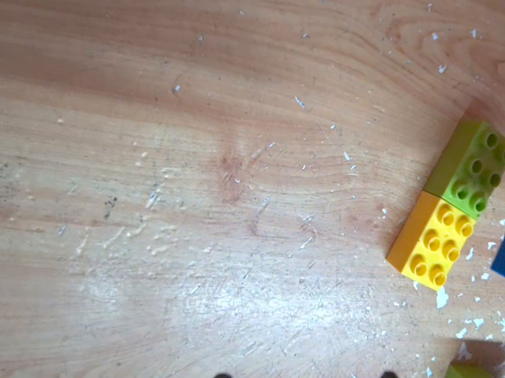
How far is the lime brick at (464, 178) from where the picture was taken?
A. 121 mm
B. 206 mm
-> B
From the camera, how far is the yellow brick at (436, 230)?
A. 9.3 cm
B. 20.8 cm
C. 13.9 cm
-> B
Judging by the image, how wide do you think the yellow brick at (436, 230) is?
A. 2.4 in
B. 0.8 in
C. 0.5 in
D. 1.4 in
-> D
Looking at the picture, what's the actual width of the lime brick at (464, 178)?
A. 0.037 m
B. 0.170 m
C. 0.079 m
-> A
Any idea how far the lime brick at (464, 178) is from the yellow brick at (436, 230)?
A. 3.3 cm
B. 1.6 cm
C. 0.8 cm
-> A
